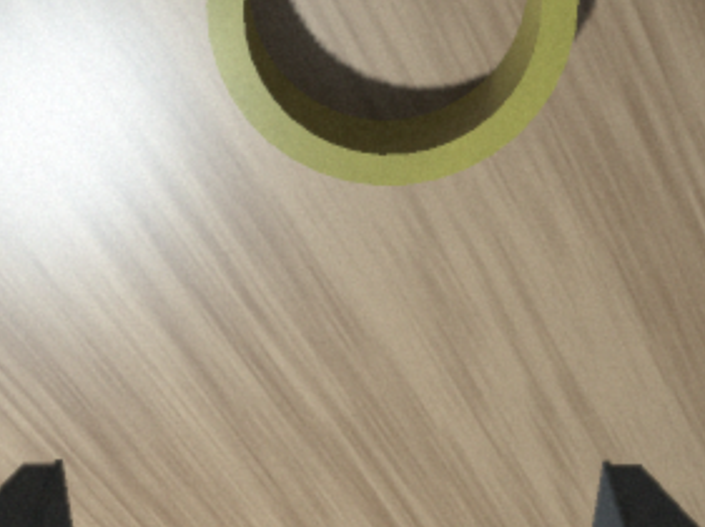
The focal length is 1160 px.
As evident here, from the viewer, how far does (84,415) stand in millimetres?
389

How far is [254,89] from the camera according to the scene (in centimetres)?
30.6

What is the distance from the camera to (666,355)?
0.381 metres

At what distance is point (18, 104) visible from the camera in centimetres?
33.3

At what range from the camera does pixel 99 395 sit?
38.5 centimetres

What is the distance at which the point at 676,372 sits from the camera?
38.4 centimetres

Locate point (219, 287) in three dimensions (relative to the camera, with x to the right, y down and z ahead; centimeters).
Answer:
(-4.2, 0.8, 36.4)

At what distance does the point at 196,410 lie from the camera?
0.388 meters

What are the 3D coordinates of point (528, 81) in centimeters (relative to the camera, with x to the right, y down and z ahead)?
(4.6, -4.8, 30.6)

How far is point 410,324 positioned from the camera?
0.373 meters

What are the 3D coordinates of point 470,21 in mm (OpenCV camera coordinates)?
(33, -67, 323)

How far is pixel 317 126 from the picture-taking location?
31.9 centimetres
